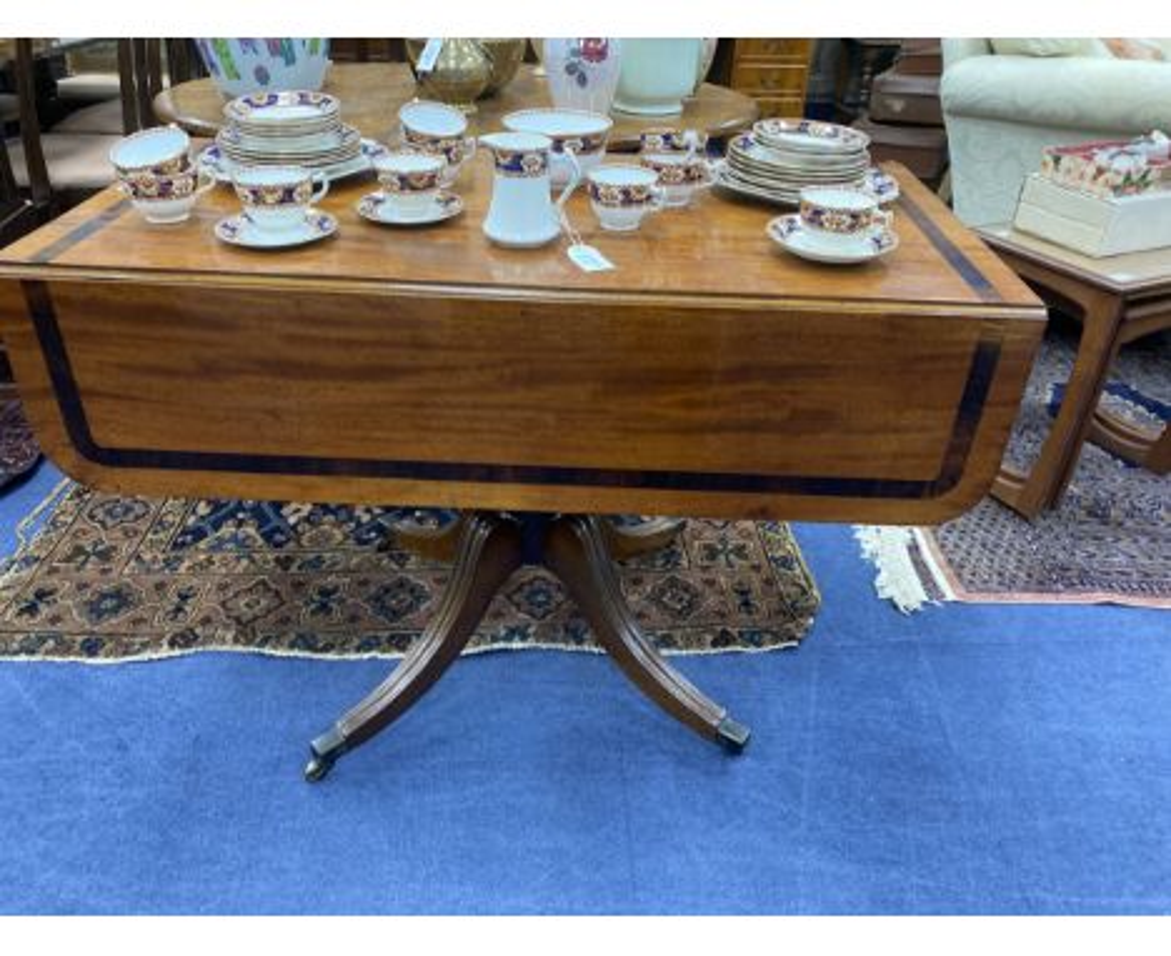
length estimate for the decorative jug: 12 centimeters.
the decorative jug width across: 8 centimeters.
the large ceramic vase at (263, 63) camera depth: 164 centimeters.
